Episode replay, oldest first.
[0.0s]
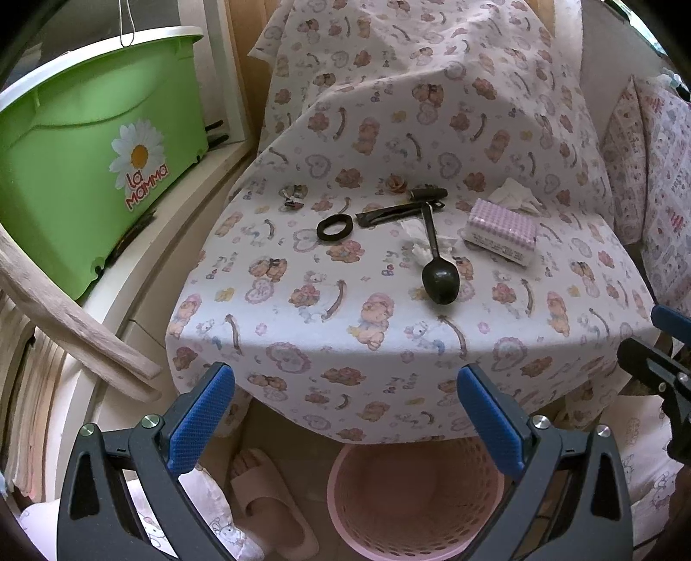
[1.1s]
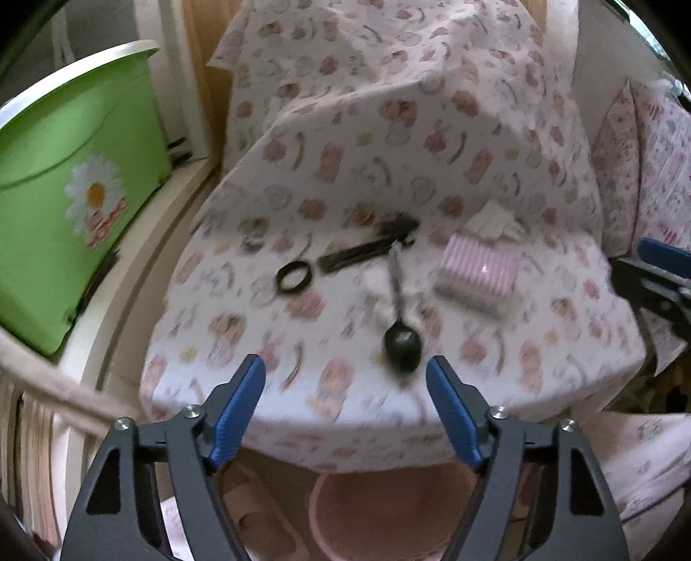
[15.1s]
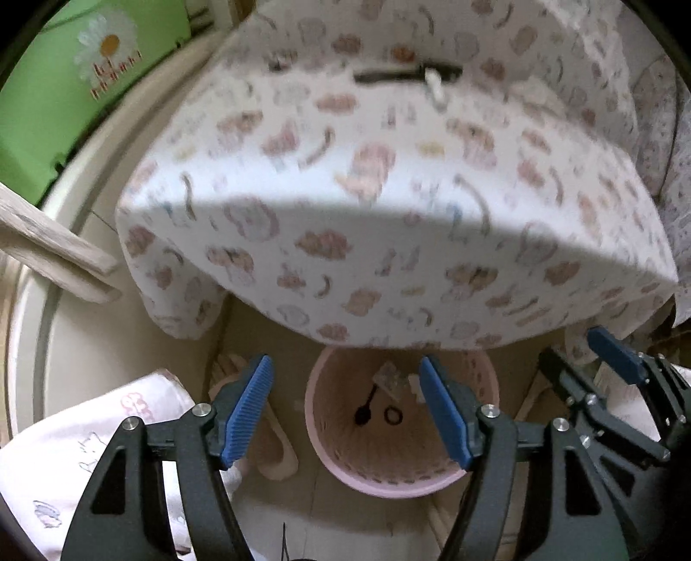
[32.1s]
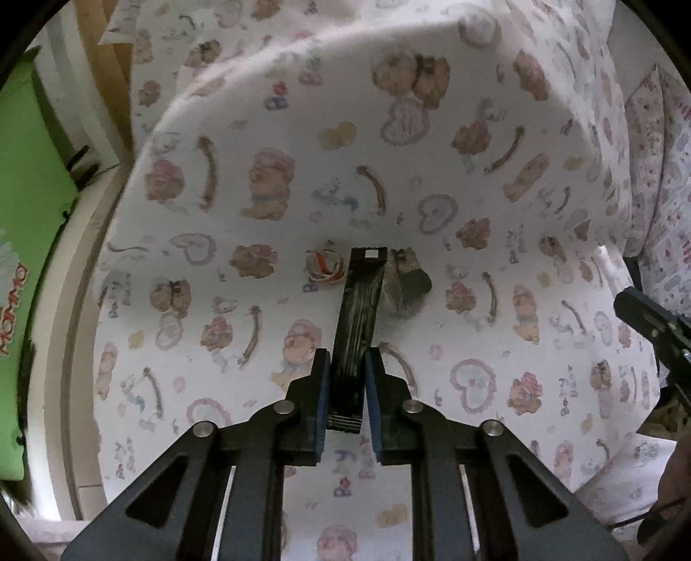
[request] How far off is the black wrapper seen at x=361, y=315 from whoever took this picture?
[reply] About 13.2 cm.
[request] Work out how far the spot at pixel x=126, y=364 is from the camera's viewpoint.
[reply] About 14.5 cm.
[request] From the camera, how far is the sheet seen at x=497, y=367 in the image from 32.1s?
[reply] About 15.0 cm.
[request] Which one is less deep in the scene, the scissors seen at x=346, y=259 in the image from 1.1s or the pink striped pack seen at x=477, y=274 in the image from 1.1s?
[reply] The pink striped pack.
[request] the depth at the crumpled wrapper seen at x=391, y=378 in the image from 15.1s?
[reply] About 46.9 cm.
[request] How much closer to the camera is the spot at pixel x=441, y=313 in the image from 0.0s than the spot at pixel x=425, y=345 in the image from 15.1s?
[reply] 7.8 cm.
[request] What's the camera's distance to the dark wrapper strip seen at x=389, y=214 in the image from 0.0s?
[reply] About 26.9 cm.
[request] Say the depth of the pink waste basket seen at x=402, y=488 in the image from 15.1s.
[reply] About 25.2 cm.
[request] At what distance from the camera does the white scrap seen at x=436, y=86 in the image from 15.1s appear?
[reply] About 16.3 cm.
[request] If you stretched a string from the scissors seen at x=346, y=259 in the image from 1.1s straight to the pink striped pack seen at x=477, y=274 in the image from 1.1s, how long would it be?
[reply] About 12.3 cm.
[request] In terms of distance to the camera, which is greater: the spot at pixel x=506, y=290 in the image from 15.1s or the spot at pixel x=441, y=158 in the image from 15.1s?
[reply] The spot at pixel x=506, y=290 in the image from 15.1s.
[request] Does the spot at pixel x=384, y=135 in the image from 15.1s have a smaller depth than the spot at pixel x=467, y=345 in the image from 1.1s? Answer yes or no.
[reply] Yes.
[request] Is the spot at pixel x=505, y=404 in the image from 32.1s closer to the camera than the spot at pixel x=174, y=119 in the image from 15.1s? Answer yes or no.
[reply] Yes.
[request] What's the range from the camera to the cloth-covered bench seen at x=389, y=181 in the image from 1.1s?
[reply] About 27.6 cm.
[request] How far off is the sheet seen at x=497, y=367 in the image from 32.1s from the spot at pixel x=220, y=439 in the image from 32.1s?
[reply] About 16.4 cm.
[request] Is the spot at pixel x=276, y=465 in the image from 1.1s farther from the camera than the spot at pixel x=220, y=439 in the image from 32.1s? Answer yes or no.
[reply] Yes.
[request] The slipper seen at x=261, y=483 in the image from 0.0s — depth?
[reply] About 39.0 cm.
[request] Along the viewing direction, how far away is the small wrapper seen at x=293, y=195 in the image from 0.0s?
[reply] About 31.6 cm.
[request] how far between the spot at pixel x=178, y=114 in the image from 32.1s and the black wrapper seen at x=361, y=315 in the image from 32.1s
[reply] About 13.8 cm.
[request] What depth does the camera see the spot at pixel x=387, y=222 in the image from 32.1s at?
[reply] About 16.9 cm.
